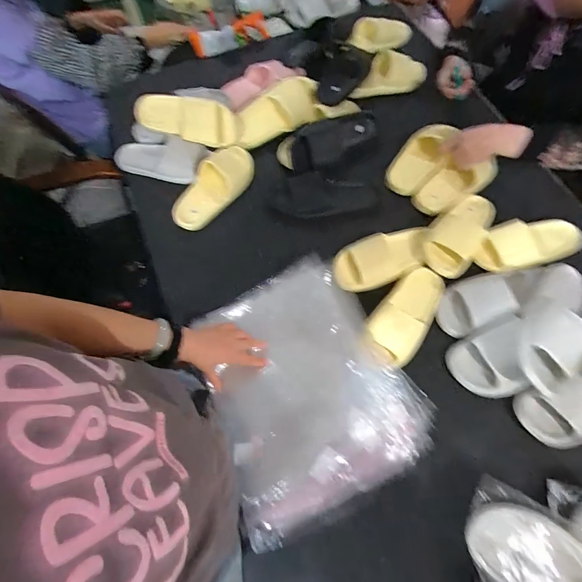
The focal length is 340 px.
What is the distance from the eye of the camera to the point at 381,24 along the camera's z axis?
100.6 cm

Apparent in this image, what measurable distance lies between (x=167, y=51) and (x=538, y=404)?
149.1 centimetres

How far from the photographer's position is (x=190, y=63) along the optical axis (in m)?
1.127

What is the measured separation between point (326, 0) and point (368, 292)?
118.7 centimetres

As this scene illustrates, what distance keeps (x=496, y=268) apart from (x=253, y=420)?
0.604 m

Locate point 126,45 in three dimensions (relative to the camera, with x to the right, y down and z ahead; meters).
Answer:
(-0.490, -0.733, 1.015)

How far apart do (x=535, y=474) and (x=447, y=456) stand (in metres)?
0.135

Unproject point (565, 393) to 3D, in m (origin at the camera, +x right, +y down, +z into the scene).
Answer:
(0.480, 0.180, 0.595)

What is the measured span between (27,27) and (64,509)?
48.03 inches

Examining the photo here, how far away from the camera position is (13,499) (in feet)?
0.638

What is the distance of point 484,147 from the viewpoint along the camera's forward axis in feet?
2.459

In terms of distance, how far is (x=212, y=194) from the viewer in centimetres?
82.1

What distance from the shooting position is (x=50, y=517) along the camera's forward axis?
205 mm

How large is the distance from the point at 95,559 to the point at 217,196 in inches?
28.59

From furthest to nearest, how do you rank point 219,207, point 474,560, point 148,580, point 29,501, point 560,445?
point 219,207
point 560,445
point 474,560
point 148,580
point 29,501

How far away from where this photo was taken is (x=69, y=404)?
0.256 metres

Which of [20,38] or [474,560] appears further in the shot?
[20,38]

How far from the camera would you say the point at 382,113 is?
3.193 feet

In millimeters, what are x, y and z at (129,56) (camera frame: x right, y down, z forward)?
(-489, -710, 1029)

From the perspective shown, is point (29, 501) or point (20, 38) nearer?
point (29, 501)

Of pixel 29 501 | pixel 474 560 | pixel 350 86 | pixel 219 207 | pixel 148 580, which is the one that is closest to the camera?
pixel 29 501

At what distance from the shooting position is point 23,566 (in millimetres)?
183

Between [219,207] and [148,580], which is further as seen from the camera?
[219,207]
